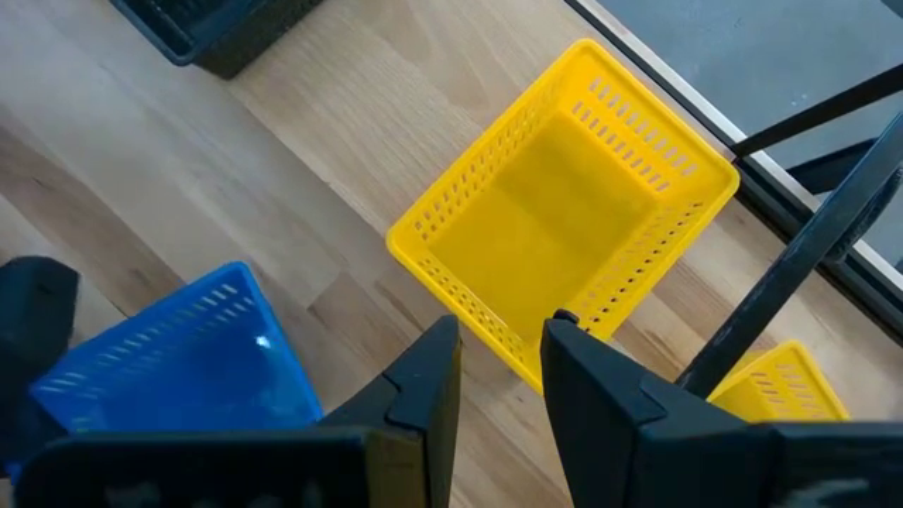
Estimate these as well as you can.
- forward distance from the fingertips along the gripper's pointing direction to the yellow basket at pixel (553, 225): 19.1 centimeters.
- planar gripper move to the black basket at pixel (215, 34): Left 14.1 centimeters and up 8.1 centimeters.
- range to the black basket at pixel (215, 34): 24.0 centimeters.
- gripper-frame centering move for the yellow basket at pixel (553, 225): Right 5.1 centimeters and down 3.1 centimeters.
